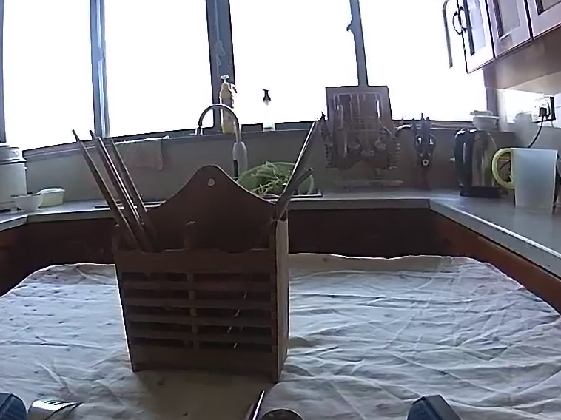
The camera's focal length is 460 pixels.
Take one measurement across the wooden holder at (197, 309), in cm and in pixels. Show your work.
True span: about 19.0 cm
Opposite edges: (201, 168), (201, 369)
Span in the image = 369 - 168 = 201 px
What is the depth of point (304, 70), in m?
1.996
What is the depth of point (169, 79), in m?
2.163
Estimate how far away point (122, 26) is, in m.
2.158
